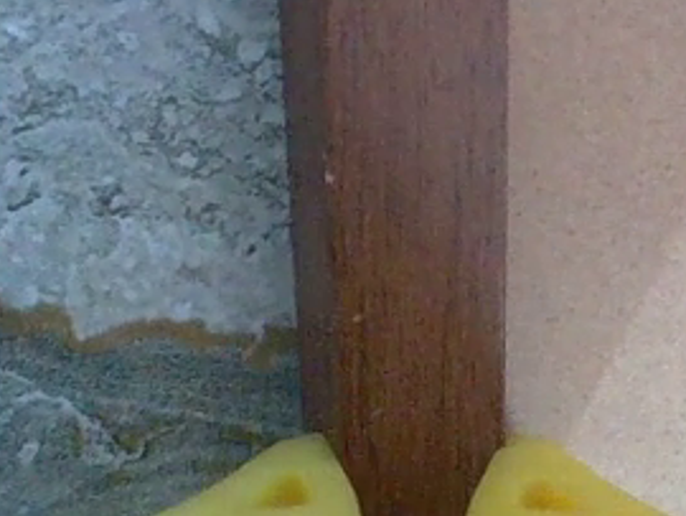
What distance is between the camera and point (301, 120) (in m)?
0.08

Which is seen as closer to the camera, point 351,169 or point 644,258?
point 351,169

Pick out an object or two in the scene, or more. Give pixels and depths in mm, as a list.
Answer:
- rail (390,34): 75 mm

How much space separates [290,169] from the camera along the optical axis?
3.47 inches

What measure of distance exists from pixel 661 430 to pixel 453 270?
0.147 feet

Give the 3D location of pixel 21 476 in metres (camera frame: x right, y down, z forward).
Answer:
(-0.029, 0.020, 0.095)

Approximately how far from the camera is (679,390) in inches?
4.44

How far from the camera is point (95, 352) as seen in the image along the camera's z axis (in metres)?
0.09

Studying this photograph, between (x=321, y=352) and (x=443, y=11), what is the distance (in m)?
0.03

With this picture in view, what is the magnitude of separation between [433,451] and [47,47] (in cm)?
4.7

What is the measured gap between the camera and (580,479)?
0.08 meters

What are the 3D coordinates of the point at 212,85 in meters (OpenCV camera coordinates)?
(-0.011, -0.015, 0.086)

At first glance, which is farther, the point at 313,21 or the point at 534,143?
the point at 534,143

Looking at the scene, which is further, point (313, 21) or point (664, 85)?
point (664, 85)

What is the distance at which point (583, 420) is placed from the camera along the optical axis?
0.11 metres

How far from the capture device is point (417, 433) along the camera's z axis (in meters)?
0.09

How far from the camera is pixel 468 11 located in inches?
3.00

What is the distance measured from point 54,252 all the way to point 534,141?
0.05m
